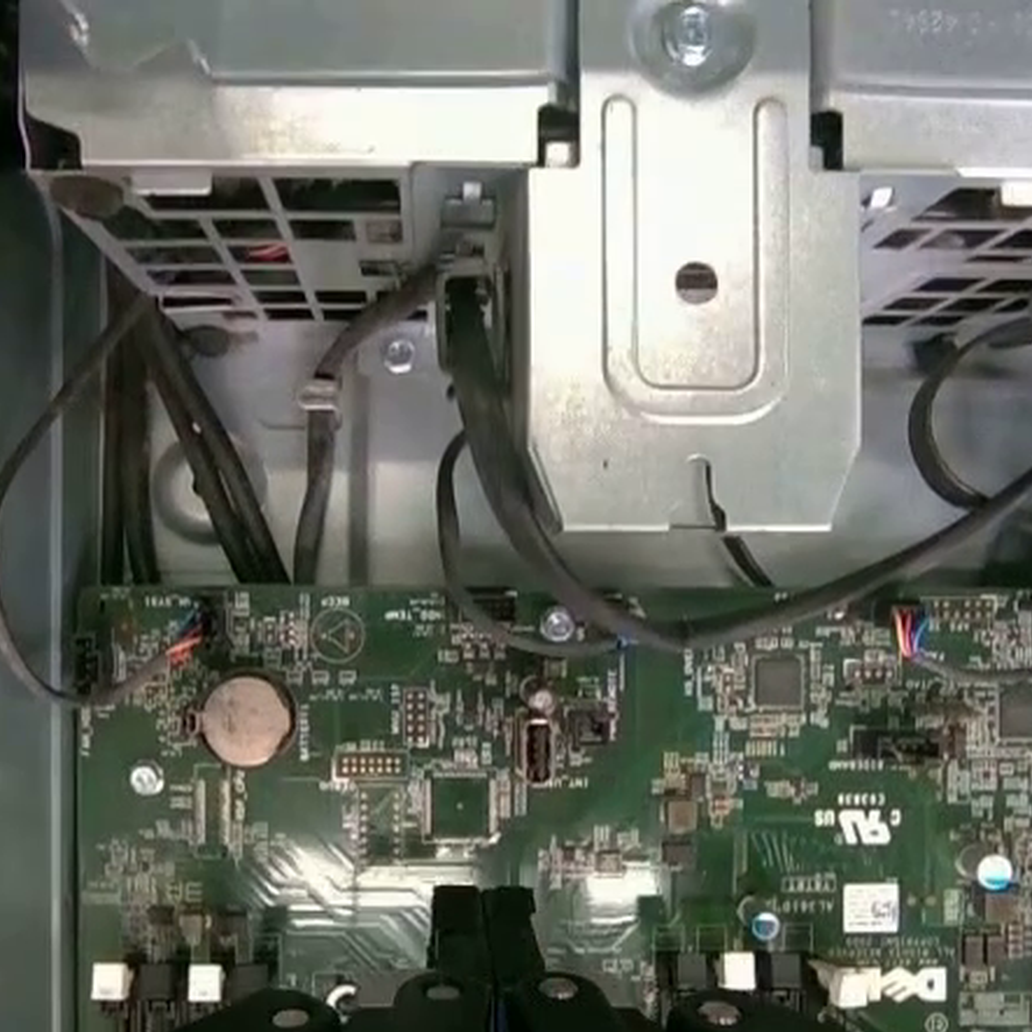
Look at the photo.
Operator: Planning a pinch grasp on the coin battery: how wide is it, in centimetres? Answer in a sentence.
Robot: The breadth of the coin battery is about 2.3 cm.
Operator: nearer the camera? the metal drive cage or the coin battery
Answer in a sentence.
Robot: When the metal drive cage and the coin battery are compared by distance to the camera, the closer is the metal drive cage.
